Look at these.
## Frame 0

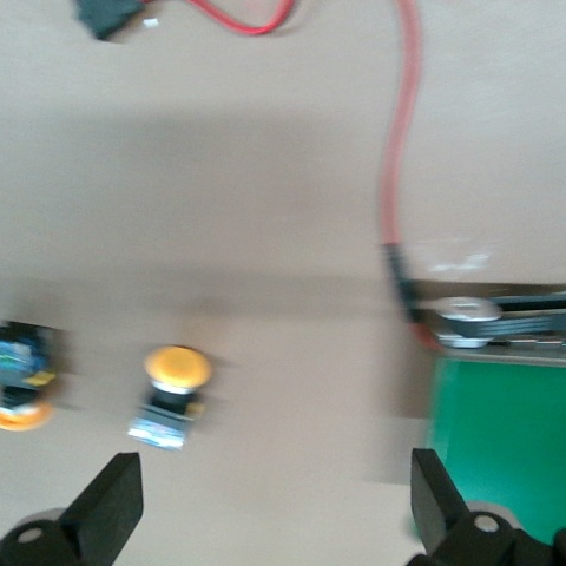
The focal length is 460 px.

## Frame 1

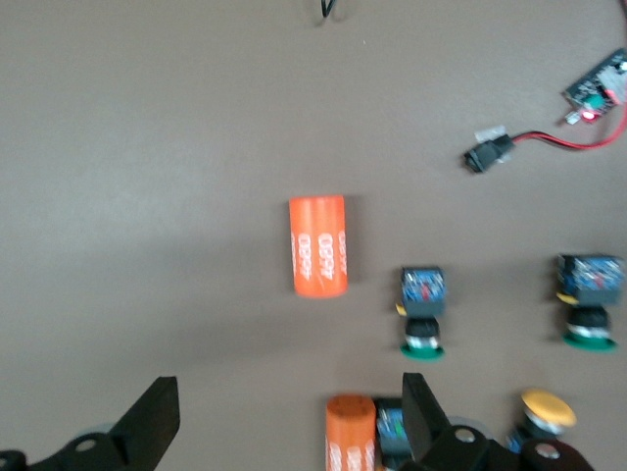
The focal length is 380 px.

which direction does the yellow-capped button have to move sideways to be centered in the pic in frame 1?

left

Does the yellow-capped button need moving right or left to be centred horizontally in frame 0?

right

